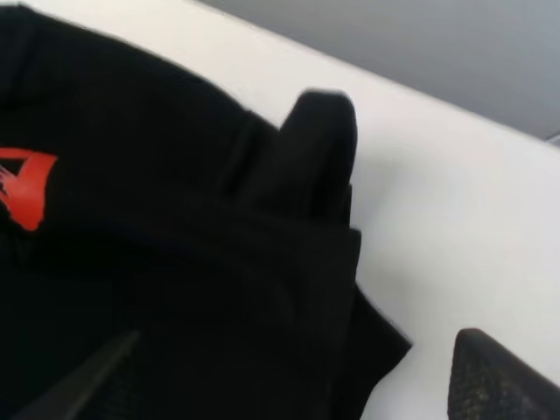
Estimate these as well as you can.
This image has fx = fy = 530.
Guess how far the point at (x=151, y=39) is from the lens.
24.5 centimeters
how far the point at (x=323, y=66) from the point at (x=288, y=97)
2.5 centimeters
Quick one: depth of the point at (x=288, y=97)?
25.8 centimeters
Need depth of the point at (x=323, y=66) from the camera.
26.5 centimeters
is the point at (x=186, y=44) further away than 13 centimeters from cam
Answer yes or no.
yes
Tell me the distance between the point at (x=186, y=44) and the point at (x=277, y=105).
5.1 centimeters
the depth at the point at (x=277, y=105)?
25.6 centimeters
